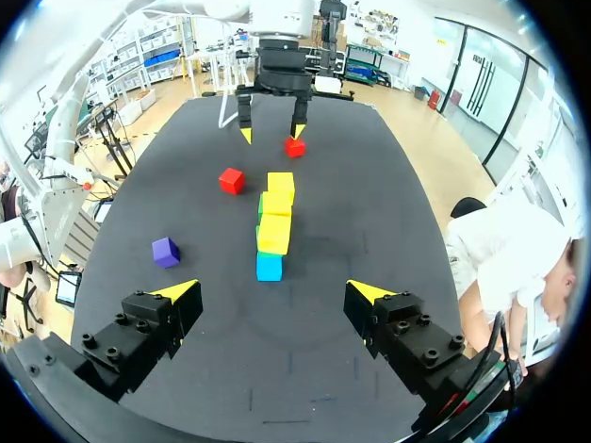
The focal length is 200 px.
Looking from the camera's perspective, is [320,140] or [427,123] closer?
[320,140]

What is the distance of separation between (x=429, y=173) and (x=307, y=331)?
208.4cm

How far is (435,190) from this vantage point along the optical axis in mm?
1542

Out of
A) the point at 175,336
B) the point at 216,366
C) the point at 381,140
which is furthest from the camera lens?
the point at 381,140

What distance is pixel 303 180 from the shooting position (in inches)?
14.05

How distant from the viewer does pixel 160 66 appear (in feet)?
8.029

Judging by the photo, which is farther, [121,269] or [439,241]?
[439,241]

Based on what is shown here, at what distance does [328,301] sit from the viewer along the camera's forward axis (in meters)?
0.245

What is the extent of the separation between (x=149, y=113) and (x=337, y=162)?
3029 millimetres

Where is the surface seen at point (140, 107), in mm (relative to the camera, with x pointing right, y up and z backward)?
(-2229, 1657, -1893)

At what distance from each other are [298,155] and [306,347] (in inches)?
13.35

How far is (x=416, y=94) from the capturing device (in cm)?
328.7

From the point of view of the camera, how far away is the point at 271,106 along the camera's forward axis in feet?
1.696

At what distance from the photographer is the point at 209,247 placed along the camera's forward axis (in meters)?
0.270

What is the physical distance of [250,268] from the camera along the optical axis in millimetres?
260

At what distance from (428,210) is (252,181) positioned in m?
0.360

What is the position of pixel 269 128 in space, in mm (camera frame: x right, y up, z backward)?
(-62, 226, -446)

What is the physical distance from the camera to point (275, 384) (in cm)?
17.9

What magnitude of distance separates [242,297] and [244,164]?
24.9 cm

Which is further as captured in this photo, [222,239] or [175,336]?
[222,239]

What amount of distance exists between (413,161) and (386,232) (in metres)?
1.894

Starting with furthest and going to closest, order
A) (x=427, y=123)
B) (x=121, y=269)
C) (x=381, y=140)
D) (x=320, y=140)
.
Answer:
(x=427, y=123), (x=381, y=140), (x=320, y=140), (x=121, y=269)

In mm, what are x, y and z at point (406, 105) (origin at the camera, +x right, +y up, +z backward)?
(2068, 2063, -2748)
